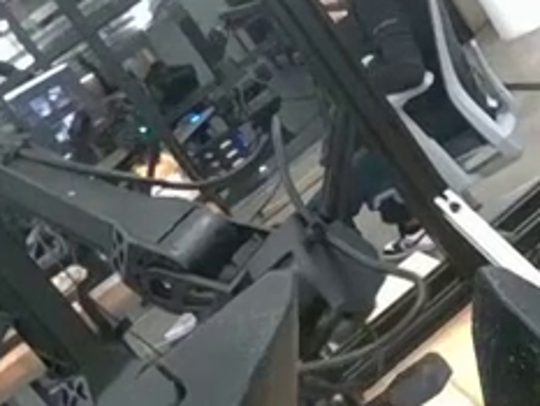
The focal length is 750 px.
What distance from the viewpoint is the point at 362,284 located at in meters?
0.506

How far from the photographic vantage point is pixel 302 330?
1.676 ft

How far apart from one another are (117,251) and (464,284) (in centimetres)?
37.0

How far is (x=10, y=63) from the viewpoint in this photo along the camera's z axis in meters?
4.279

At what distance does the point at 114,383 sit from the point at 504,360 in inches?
24.74

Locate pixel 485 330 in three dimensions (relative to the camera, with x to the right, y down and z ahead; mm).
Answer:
(29, 17, 98)

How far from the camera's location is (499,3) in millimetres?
4665

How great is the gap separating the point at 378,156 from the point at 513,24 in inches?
171.79

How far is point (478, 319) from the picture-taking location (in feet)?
0.333

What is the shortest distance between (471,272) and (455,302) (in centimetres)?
3.5

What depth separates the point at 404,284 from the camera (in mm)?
860

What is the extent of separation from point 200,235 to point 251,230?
44mm

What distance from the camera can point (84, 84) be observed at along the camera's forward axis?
135.26 inches

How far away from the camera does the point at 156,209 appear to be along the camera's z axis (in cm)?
56.5

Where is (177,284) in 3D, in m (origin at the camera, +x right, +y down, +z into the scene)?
(-0.063, 0.056, 0.534)

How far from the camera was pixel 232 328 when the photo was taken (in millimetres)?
84

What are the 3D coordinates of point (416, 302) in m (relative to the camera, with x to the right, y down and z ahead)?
(0.155, 0.105, 0.786)
